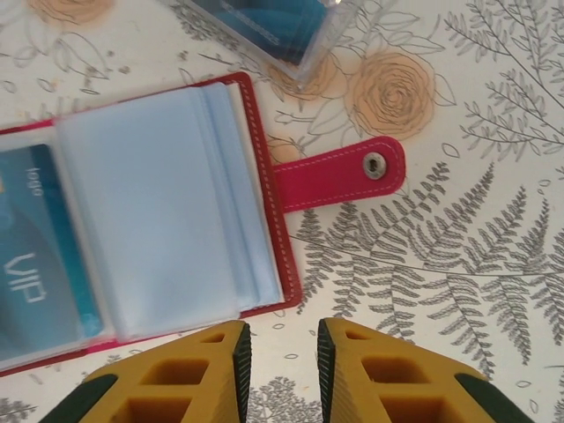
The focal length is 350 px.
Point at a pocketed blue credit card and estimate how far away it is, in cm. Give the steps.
Pixel: (48, 304)
Opposite edges: (4, 151), (52, 347)
Span in pixels = √((52 − 4)² + (347 − 151)²) = 202 px
Real span ≈ 8.7 cm
Depth = focal length × real span ÷ span in pixels = 350 × 8.7 ÷ 202 = 15.1 cm
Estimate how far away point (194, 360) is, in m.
0.07
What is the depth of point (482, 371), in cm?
16.3
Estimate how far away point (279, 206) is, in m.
0.15
